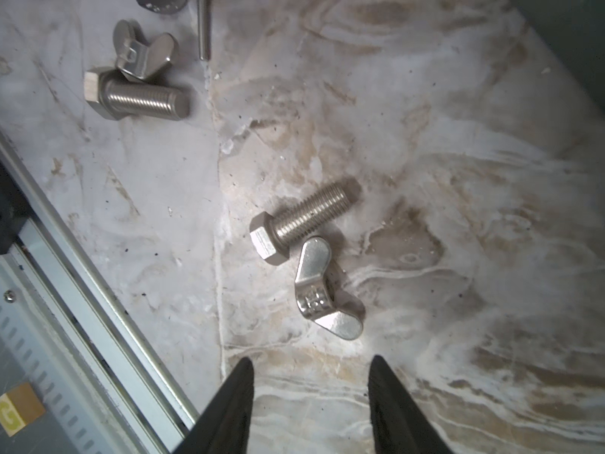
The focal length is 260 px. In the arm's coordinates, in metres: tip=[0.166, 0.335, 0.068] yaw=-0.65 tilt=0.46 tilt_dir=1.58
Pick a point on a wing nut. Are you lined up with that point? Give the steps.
Wing nut: pixel (321, 290)
Going straight down, the gripper lands at: (331, 319)
Offset right in the image: about -0.004 m
Offset up in the image: about 0.017 m
Image right, in the arm's axes = (cos(yaw), sin(yaw)) = (cos(-0.65), sin(-0.65)) = (0.796, -0.605)
Image up, in the arm's axes = (-sin(yaw), cos(yaw)) = (0.605, 0.796)
Move = offset right * image right + offset up * image up = -0.004 * (0.796, -0.605) + 0.017 * (0.605, 0.796) = (0.007, 0.016) m
Goal = tip + move = (0.166, 0.335) + (0.007, 0.016) = (0.173, 0.351) m
Distance to move = sqrt(0.007^2 + 0.016^2) = 0.017 m
Lined up (within 0.02 m)? 0.017 < 0.02, so yes
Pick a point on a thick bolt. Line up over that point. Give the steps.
Thick bolt: pixel (299, 220)
Going straight down, the gripper lands at: (331, 319)
Offset right in the image: about -0.015 m
Offset up in the image: about 0.049 m
Image right, in the arm's axes = (cos(yaw), sin(yaw)) = (cos(-0.65), sin(-0.65)) = (0.796, -0.605)
Image up, in the arm's axes = (-sin(yaw), cos(yaw)) = (0.605, 0.796)
Move = offset right * image right + offset up * image up = -0.015 * (0.796, -0.605) + 0.049 * (0.605, 0.796) = (0.018, 0.048) m
Goal = tip + move = (0.166, 0.335) + (0.018, 0.048) = (0.184, 0.383) m
Distance to move = sqrt(0.018^2 + 0.048^2) = 0.051 m
Lined up before the move (within 0.02 m)? 0.051 >= 0.02, so no
